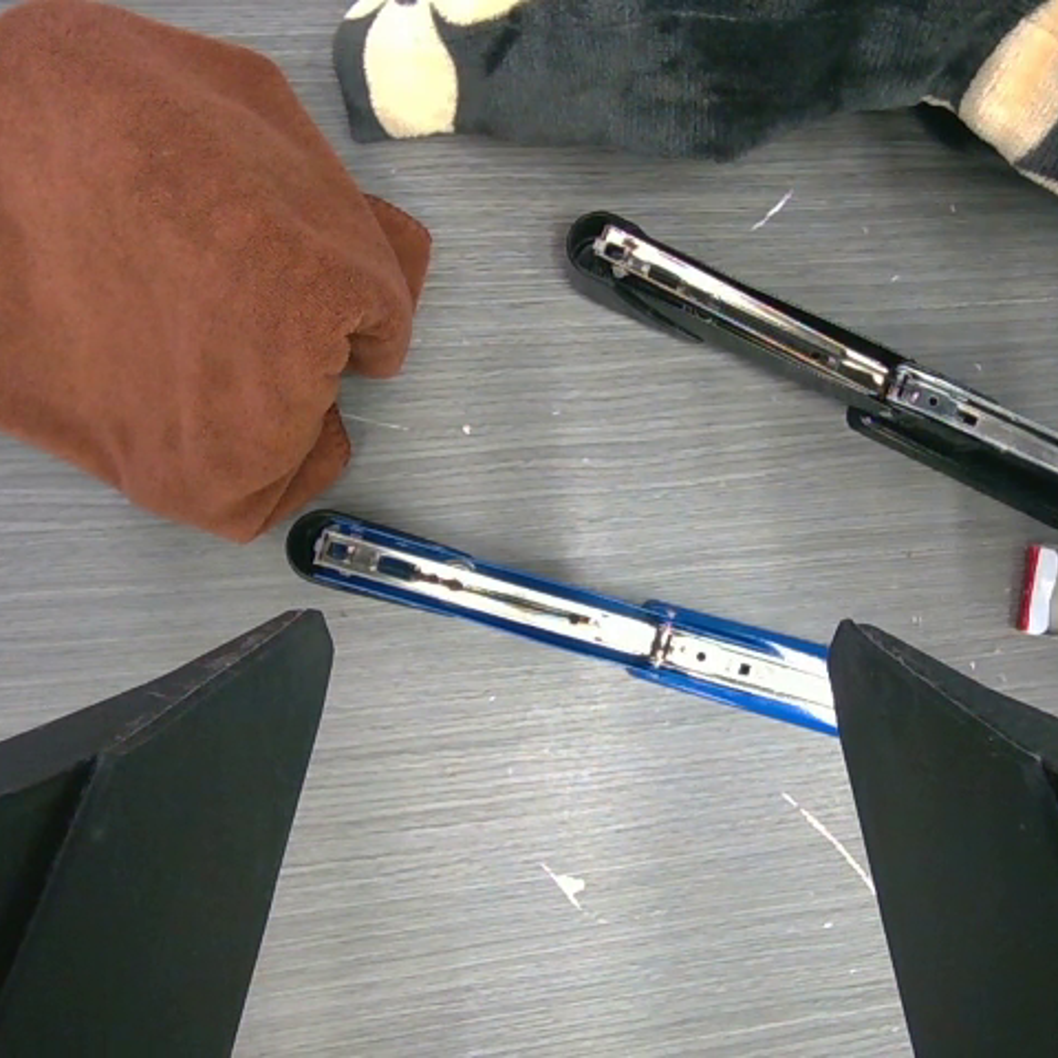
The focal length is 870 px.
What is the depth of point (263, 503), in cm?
29.6
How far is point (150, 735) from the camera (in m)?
0.09
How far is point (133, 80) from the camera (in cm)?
25.8
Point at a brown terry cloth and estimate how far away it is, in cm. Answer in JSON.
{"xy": [164, 270], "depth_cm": 25.6}
